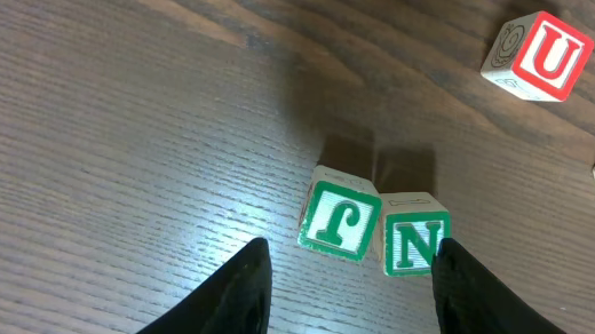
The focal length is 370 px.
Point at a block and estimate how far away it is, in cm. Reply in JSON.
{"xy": [541, 52], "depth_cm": 16.0}
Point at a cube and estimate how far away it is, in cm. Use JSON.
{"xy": [340, 213], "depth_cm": 15.7}
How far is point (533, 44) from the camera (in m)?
0.16
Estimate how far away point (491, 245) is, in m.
0.20
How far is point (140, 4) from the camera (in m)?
0.17
